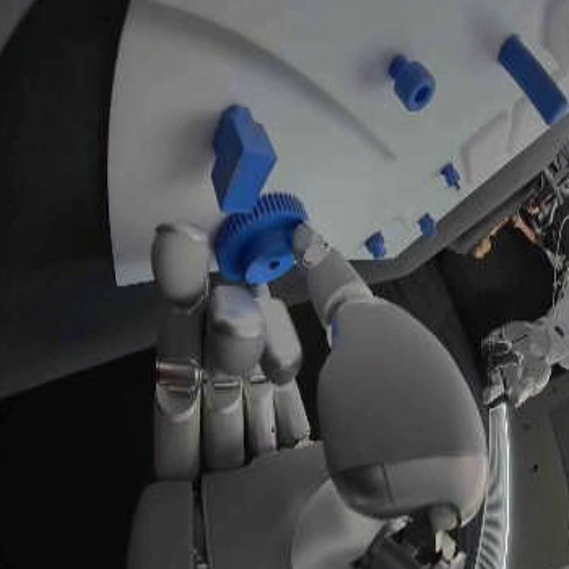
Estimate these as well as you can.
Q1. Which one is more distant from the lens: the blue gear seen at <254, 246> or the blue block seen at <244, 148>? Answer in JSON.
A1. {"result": "blue gear"}

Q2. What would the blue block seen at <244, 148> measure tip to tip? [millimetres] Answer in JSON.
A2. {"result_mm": 31}

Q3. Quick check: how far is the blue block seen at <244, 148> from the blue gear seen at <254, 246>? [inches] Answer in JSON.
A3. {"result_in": 2.6}

